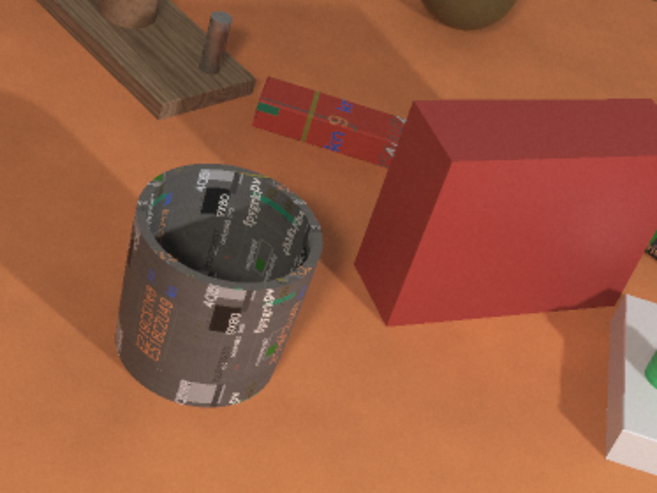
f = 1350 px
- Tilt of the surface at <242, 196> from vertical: 1°
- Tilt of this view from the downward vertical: 51°
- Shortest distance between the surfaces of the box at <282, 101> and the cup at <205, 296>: 4.4 inches
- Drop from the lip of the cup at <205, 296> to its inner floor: 2.1 inches
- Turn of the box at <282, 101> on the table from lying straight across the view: 9°
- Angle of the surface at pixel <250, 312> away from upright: 1°
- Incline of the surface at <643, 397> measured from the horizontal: 0°
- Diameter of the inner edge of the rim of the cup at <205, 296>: 2.2 inches
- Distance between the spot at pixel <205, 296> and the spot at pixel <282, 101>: 7.2 inches
